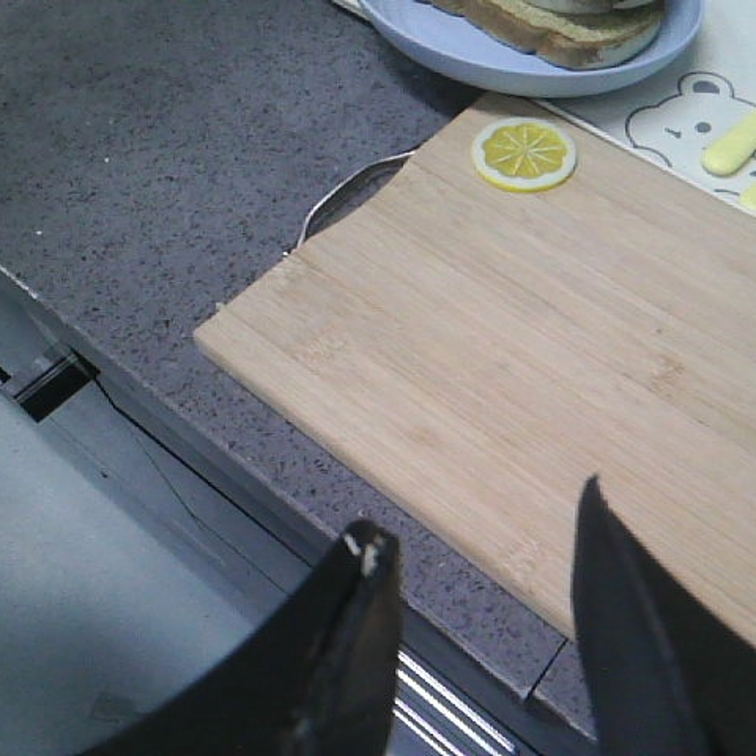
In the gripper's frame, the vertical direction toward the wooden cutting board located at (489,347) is down.
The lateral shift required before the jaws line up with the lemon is 2.4 centimeters right.
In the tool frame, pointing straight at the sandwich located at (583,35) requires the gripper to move up.
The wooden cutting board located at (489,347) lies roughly 25.0 centimeters from the fingertips.
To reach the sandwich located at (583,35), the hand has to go right.
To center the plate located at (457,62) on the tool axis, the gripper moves 1.1 centimeters left and 7.4 centimeters up.
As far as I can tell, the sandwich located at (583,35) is 46.3 centimeters from the camera.
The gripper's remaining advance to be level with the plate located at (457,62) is 36.4 centimeters.
